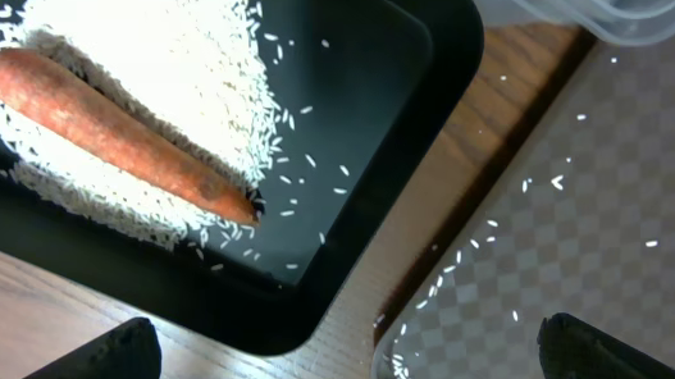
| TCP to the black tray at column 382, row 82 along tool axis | 0.138 meters |
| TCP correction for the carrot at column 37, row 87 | Left by 0.126 meters; up by 0.036 meters |
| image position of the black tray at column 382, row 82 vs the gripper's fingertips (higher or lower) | Higher |
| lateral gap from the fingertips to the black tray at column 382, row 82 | Right by 0.018 meters |
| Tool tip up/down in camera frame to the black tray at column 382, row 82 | Up |
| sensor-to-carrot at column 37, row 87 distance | 0.169 meters |
